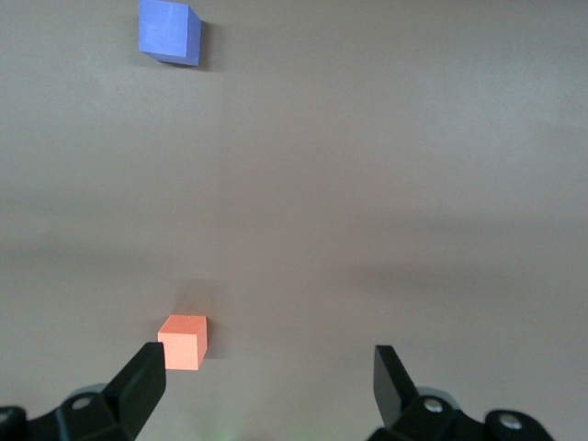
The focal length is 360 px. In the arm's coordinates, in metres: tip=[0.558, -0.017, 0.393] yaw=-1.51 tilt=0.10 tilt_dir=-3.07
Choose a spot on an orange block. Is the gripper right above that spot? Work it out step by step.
Orange block: at (182, 333)
Where the gripper would land: (286, 205)
Offset right in the image ≈ -0.164 m
Offset up in the image ≈ -0.189 m
Image right, in the arm's axes = (cos(yaw), sin(yaw)) = (cos(-1.51), sin(-1.51)) = (0.061, -0.998)
Image up, in the arm's axes = (-sin(yaw), cos(yaw)) = (0.998, 0.061)
Move = offset right × image right + offset up × image up = -0.164 × (0.061, -0.998) + (-0.189) × (0.998, 0.061) = (-0.199, 0.152) m
New position = tip + move = (0.558, -0.017) + (-0.199, 0.152) = (0.359, 0.135) m
Length of the move = √((-0.199)² + 0.152²) = 0.250 m
Lined up (within 0.02 m)? 0.250 ≥ 0.02, so no
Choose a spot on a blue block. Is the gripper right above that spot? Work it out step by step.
Blue block: at (170, 27)
Where the gripper would land: (286, 205)
Offset right in the image ≈ -0.138 m
Offset up in the image ≈ 0.237 m
Image right, in the arm's axes = (cos(yaw), sin(yaw)) = (cos(-1.51), sin(-1.51)) = (0.061, -0.998)
Image up, in the arm's axes = (-sin(yaw), cos(yaw)) = (0.998, 0.061)
Move = offset right × image right + offset up × image up = -0.138 × (0.061, -0.998) + 0.237 × (0.998, 0.061) = (0.228, 0.152) m
New position = tip + move = (0.558, -0.017) + (0.228, 0.152) = (0.786, 0.135) m
Length of the move = √(0.228² + 0.152²) = 0.274 m
Lined up (within 0.02 m)? 0.274 ≥ 0.02, so no
